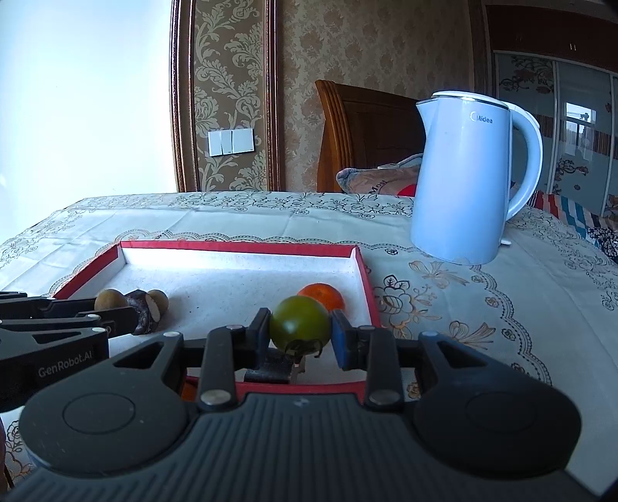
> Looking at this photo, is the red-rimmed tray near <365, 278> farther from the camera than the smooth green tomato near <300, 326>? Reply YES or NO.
YES
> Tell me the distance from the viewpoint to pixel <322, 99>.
around 115.6 centimetres
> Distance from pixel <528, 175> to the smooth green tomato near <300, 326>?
around 43.1 centimetres
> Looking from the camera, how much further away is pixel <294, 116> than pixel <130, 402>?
around 111.1 centimetres
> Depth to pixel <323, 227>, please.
around 46.8 centimetres
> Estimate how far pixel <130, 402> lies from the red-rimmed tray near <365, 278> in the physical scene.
around 24.5 centimetres
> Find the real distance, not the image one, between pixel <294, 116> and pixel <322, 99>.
around 15.0 centimetres
